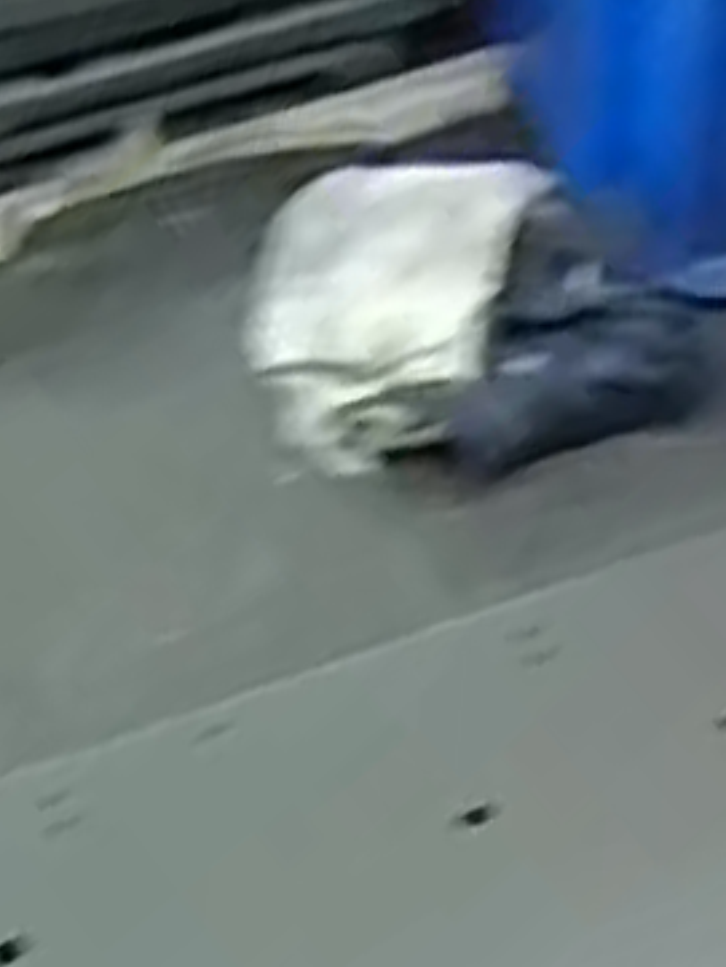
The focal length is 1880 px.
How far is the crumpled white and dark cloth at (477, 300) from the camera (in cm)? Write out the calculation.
Opposite edges: (242, 325), (697, 325)
Physical span ~ 16.5 cm
Span in the image = 697 - 242 = 455 px
Distance = focal length * physical span / span in the image = 1880 * 16.5 / 455 = 68.2 cm
